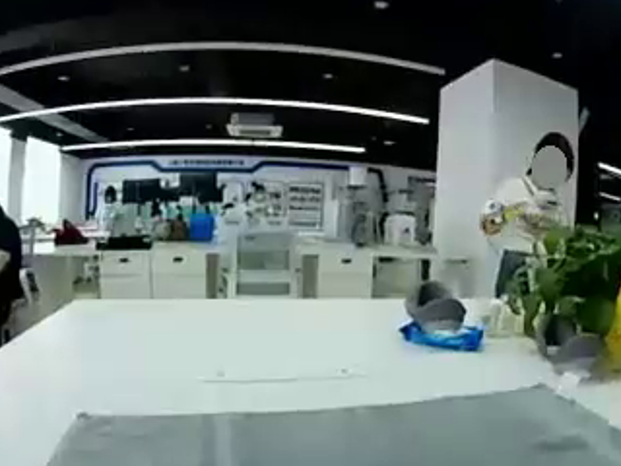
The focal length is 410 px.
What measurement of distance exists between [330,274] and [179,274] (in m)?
1.074

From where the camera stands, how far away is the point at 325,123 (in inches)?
230.50

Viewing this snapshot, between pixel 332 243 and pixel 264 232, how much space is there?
0.610m

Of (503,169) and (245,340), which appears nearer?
(245,340)

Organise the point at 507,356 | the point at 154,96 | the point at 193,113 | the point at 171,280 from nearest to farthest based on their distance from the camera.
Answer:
the point at 507,356 < the point at 171,280 < the point at 154,96 < the point at 193,113

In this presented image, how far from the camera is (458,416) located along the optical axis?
1.531 ft

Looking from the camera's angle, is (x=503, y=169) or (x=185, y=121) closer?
(x=503, y=169)

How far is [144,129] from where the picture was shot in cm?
587.0

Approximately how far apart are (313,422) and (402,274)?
3548 mm

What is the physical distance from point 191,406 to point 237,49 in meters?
4.150

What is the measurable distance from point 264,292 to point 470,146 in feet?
7.637

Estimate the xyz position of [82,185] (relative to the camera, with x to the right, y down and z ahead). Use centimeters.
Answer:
(-370.2, -90.5, 592.0)

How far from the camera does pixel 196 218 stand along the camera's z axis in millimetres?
3643

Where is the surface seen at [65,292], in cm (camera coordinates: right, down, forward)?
(-190.3, 35.6, 273.5)

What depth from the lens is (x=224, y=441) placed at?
0.405 meters

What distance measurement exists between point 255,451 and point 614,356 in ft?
2.183

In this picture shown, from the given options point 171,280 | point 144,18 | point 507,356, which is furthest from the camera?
point 144,18

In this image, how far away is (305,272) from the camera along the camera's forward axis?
119.20 inches

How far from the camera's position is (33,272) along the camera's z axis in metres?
2.367

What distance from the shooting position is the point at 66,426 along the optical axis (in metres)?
0.401

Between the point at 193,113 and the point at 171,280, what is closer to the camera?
the point at 171,280

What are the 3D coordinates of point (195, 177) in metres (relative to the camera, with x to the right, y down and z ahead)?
(-1.690, -0.838, 5.831)

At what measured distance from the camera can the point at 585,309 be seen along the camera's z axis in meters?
0.646
